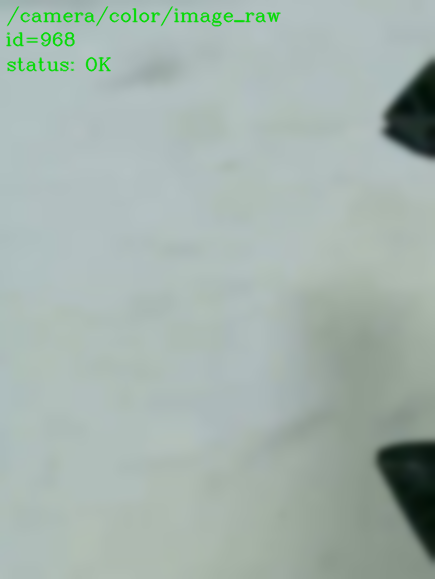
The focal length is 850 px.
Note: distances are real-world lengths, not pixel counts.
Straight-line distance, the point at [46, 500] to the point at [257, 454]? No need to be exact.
Around 5 cm, point to point.
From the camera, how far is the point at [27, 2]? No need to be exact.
The depth is 19 cm.
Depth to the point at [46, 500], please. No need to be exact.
Estimated at 19 cm.
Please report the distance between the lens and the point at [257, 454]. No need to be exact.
Approximately 18 cm.
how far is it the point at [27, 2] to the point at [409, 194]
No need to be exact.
The distance is about 9 cm.
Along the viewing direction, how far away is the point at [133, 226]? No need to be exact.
I'd say 19 cm.
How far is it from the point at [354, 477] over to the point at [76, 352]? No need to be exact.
About 7 cm, straight-line.
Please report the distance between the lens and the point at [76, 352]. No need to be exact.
Depth: 19 cm.
